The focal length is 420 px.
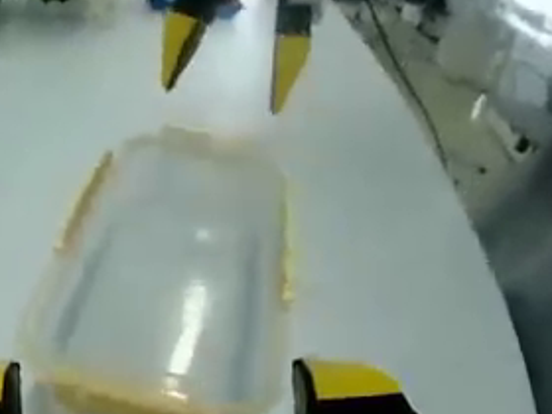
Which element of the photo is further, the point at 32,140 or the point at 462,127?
the point at 462,127

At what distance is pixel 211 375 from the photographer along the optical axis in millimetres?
224

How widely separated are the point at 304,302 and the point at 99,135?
0.242 m

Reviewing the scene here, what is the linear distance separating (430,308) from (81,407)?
252 mm

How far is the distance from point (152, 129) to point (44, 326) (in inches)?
9.32

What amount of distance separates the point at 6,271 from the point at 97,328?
0.075 metres

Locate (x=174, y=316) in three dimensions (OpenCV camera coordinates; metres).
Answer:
(-0.060, 0.068, 0.246)

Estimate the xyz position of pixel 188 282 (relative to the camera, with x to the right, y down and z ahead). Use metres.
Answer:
(-0.056, 0.050, 0.268)

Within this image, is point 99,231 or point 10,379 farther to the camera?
point 99,231

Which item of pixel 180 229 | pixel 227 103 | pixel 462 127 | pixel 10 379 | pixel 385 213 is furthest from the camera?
pixel 462 127

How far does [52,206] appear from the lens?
0.282 m

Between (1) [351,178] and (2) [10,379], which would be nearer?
(2) [10,379]

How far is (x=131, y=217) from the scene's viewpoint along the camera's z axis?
29.7 cm

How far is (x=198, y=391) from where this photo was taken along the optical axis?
213 mm

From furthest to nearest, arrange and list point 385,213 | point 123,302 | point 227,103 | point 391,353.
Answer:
point 227,103 → point 385,213 → point 391,353 → point 123,302

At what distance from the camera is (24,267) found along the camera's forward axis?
0.236 m

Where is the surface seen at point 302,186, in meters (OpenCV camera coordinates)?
(0.025, -0.018, 0.381)

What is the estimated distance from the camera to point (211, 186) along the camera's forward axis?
346 mm

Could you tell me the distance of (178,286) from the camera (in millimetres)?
264

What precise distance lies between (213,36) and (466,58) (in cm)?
313.2

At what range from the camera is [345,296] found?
0.296 m

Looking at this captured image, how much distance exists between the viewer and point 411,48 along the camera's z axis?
351.0 centimetres

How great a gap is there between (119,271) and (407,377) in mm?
206
